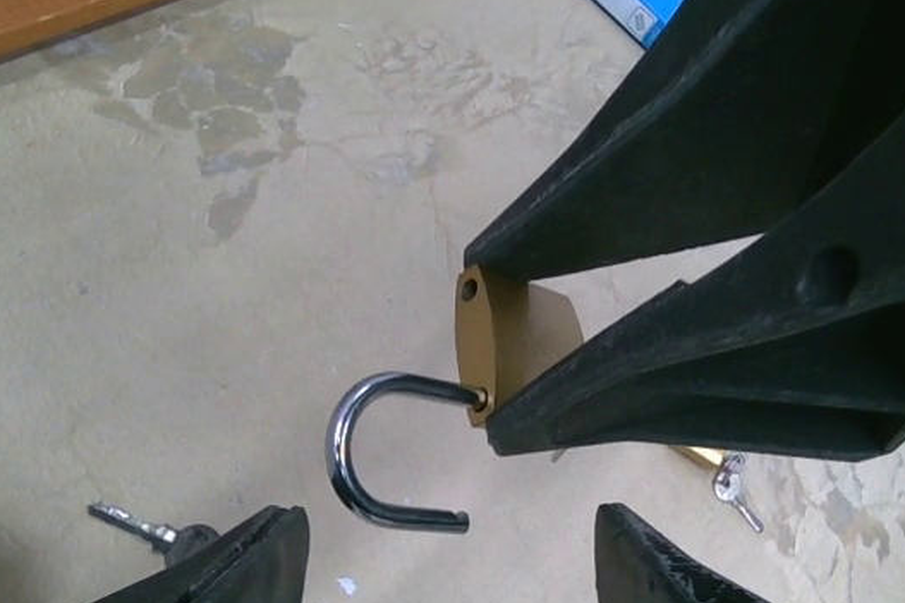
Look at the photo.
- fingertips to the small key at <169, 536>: 13.2 cm
